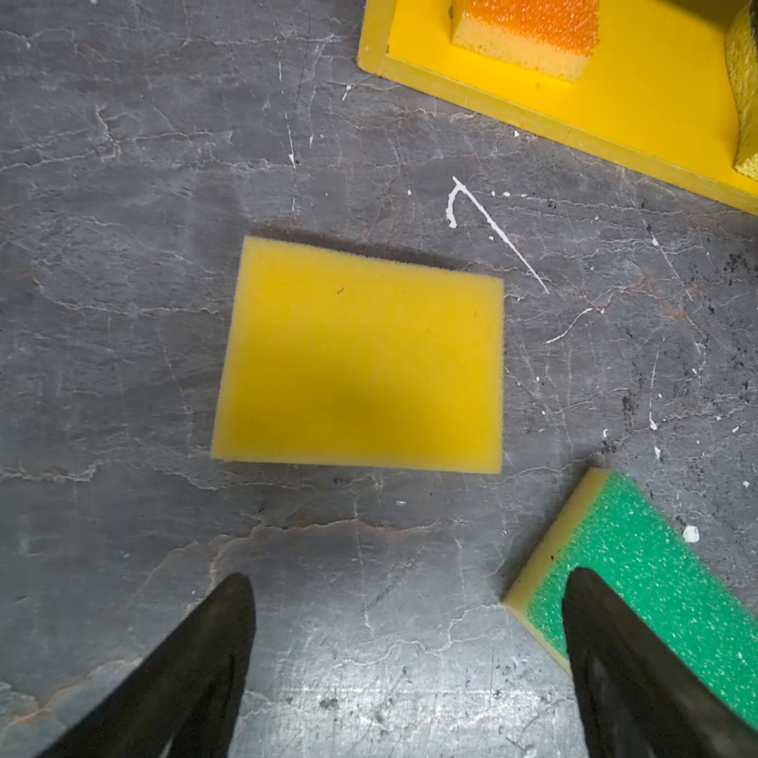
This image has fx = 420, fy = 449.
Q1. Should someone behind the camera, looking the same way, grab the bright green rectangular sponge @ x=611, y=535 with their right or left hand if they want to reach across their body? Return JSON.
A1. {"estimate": "left"}

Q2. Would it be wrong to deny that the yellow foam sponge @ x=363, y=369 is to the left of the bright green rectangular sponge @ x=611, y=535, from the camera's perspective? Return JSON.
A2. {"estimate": "yes"}

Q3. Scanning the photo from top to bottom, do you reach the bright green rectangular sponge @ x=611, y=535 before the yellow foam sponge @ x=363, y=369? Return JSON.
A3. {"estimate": "no"}

